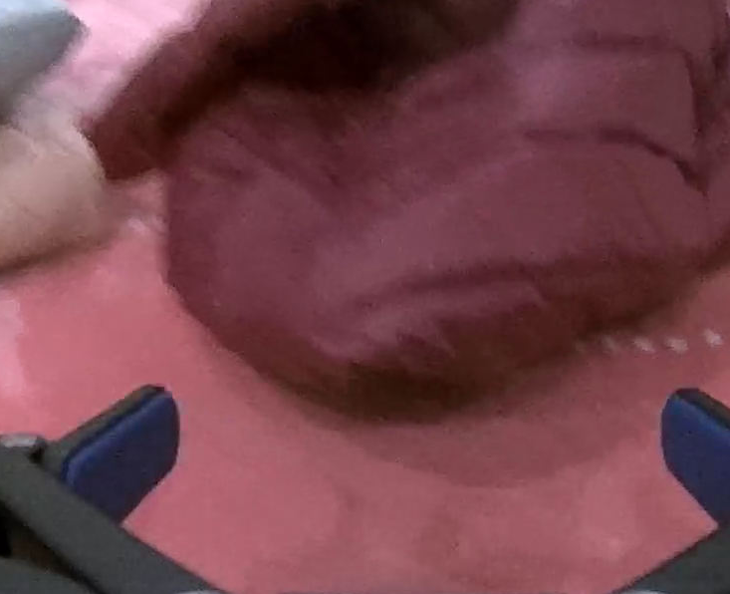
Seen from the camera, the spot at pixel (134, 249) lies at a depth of 38.1 cm.
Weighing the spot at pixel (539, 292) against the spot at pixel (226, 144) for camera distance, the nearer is the spot at pixel (539, 292).
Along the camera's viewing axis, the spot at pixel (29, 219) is 36.0 cm out.
